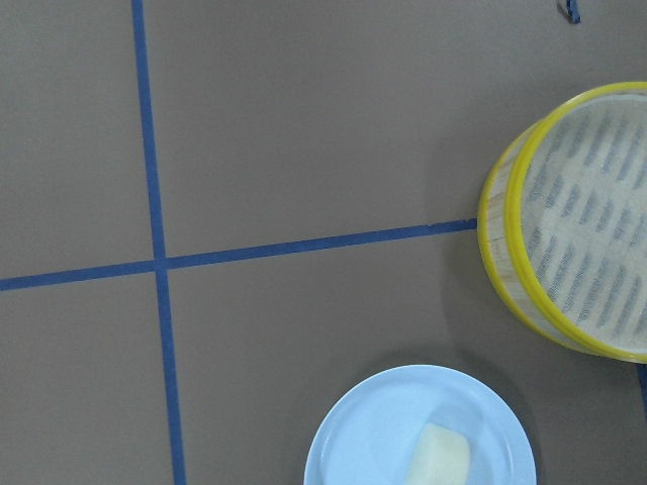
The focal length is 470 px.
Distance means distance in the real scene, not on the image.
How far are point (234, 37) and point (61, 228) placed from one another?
227mm

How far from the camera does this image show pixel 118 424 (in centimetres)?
38.7

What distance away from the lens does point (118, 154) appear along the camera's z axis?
411 mm

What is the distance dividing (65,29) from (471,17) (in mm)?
372

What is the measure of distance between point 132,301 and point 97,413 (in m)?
0.10

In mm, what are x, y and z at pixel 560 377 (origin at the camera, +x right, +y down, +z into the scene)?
(204, 114, 406)

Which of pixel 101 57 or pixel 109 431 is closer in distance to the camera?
pixel 109 431

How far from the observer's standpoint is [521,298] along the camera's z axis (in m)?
0.37

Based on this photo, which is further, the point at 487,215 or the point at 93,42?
the point at 93,42

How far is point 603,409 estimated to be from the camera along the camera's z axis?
0.41 m

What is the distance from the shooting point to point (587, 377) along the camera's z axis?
0.41 metres

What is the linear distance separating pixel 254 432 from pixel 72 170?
0.899 feet

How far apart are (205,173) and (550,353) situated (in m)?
0.34

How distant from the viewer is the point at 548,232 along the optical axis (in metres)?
0.39

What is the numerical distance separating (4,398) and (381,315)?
32.1 cm

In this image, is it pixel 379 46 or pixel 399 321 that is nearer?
pixel 399 321

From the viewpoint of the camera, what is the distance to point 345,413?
1.278ft

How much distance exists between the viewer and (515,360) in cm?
40.6

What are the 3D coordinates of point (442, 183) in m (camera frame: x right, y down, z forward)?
(0.106, -0.055, 0.420)

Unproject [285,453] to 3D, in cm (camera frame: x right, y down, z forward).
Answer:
(-3.2, 17.3, 39.0)

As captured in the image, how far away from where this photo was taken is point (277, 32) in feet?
1.41
